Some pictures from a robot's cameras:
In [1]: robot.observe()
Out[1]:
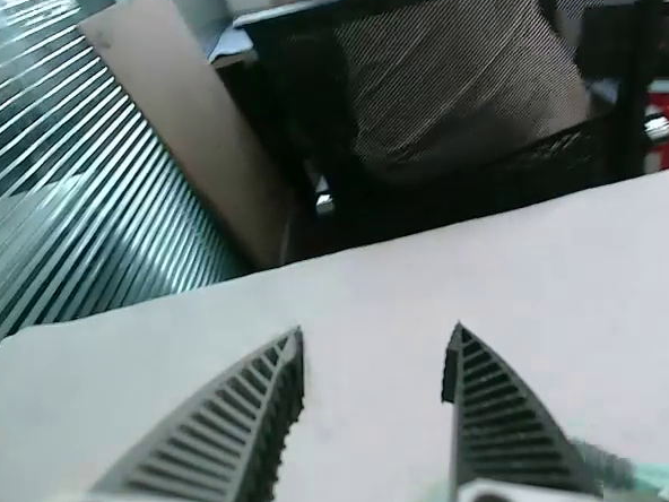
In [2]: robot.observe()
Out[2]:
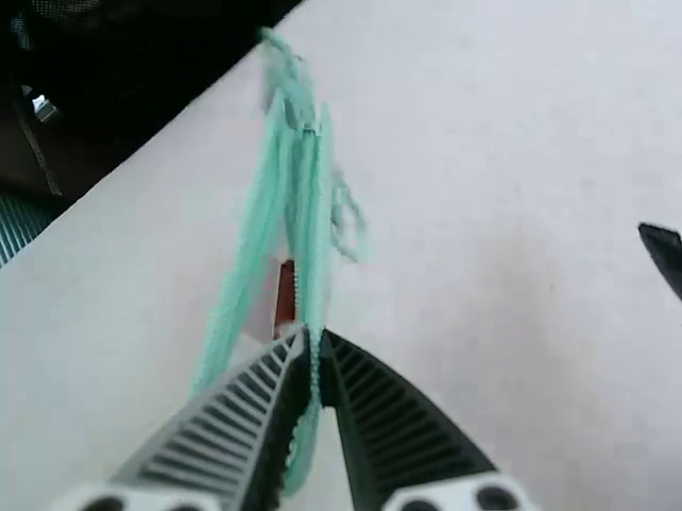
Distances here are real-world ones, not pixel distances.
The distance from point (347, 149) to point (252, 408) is 26.8 centimetres.
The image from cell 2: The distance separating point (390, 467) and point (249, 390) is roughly 3.6 centimetres.
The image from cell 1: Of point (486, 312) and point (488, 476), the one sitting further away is point (486, 312).
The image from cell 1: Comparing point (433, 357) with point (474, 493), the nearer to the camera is point (474, 493).
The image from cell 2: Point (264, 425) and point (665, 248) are 14.7 centimetres apart.
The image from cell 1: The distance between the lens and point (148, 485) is 8.4 centimetres.
